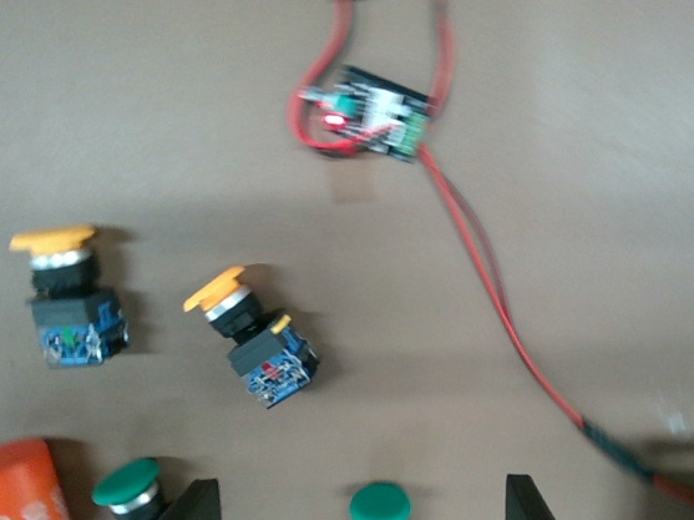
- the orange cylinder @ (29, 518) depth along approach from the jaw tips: 130 mm
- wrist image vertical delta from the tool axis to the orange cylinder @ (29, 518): down: 83 mm
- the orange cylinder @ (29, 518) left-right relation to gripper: left
